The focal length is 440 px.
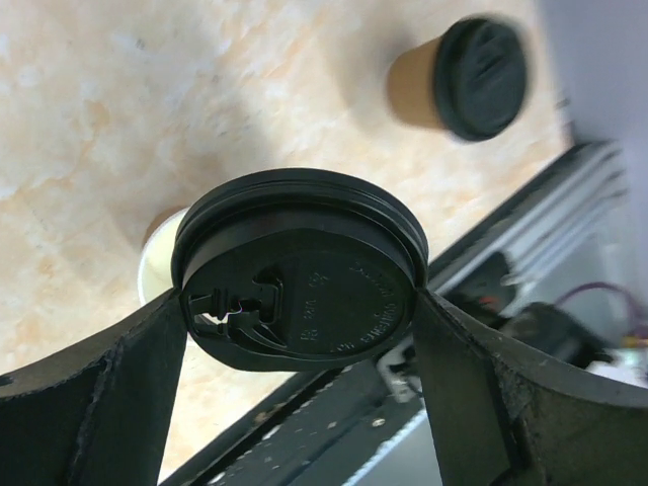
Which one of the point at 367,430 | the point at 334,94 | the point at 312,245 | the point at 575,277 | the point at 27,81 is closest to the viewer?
the point at 312,245

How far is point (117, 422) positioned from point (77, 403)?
0.02 metres

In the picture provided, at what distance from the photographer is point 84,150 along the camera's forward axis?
0.29 meters

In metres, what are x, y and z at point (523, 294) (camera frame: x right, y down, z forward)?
(0.244, 0.062, 0.547)

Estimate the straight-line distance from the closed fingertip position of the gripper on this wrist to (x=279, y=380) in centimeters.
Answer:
28.5

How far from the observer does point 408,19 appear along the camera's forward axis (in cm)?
39.5

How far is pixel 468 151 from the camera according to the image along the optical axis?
46.2 cm

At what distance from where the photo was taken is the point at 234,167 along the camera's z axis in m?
0.35

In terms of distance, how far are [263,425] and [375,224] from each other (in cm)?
34.3

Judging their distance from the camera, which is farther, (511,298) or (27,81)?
(511,298)

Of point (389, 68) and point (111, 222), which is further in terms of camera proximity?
point (389, 68)

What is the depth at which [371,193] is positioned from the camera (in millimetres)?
130

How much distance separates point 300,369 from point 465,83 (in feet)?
0.79

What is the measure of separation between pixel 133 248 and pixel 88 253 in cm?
3.1

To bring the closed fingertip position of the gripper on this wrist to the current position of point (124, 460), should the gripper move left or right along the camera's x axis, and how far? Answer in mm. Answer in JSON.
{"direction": "left", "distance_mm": 34}

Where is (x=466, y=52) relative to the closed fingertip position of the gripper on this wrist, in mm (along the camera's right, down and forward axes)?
(104, -149, 152)

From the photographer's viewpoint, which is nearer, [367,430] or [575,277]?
[367,430]

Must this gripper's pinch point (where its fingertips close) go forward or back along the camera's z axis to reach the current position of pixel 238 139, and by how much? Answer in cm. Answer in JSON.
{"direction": "forward", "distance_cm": 19.5}

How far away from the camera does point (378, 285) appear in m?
0.14

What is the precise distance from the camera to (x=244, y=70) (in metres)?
0.34

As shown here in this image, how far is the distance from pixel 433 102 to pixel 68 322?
0.31 m

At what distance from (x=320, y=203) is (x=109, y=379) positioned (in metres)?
0.07

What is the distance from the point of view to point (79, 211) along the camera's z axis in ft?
0.98

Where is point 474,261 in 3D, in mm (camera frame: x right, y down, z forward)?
(165, 21, 492)

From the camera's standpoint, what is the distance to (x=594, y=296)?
24.44 inches

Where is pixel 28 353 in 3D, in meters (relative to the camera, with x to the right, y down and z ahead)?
(-0.213, 0.080, 0.302)

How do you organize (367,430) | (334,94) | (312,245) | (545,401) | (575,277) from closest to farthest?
1. (545,401)
2. (312,245)
3. (334,94)
4. (367,430)
5. (575,277)
